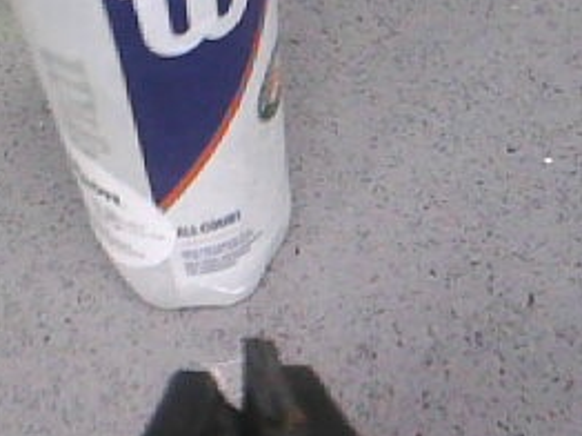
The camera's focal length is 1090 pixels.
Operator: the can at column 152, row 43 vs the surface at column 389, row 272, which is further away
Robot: The surface at column 389, row 272.
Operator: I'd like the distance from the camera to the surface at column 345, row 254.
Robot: ~42.0 centimeters.
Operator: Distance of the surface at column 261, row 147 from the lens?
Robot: ~33.5 centimeters.
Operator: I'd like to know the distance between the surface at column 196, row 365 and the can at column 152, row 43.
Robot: ~16.6 centimeters.
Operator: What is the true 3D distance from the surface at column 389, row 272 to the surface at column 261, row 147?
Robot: ~10.2 centimeters.
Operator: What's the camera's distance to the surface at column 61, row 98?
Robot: ~29.9 centimeters.
